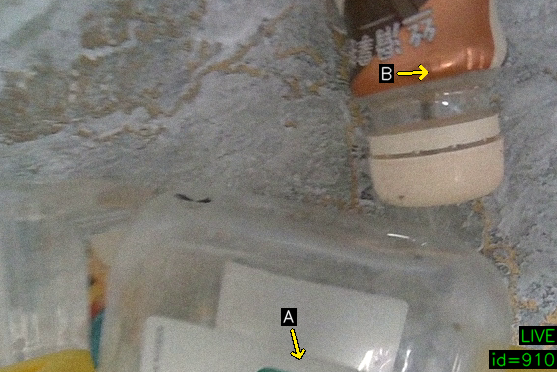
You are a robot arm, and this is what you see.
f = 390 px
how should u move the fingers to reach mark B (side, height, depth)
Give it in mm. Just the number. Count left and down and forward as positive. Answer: (-31, -65, 19)
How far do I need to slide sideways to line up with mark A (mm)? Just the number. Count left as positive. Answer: -3
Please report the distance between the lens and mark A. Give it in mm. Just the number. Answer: 79
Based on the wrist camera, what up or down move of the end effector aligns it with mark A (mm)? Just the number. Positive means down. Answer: -12
